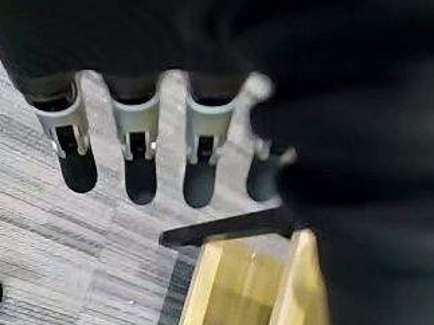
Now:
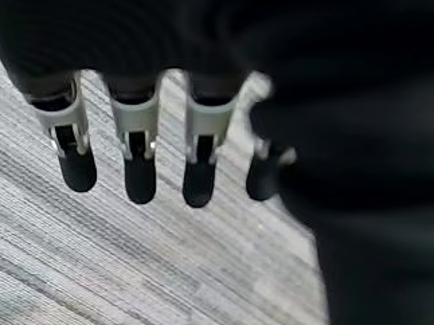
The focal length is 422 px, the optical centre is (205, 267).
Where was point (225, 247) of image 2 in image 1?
hidden
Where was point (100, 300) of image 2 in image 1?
[16, 204]
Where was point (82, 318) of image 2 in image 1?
[1, 224]
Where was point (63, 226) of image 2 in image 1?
out of view
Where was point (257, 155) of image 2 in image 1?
on the gripper
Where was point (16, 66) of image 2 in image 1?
on the gripper
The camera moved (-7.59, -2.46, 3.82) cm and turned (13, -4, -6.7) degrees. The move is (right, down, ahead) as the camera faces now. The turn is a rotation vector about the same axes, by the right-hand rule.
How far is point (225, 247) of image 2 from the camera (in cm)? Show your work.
Same point in image 1: hidden, so can't triangulate
Depth by eye: about 70.9 cm
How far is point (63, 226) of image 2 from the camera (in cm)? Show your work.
Same point in image 1: out of view, so can't triangulate
Depth by eye: about 58.7 cm
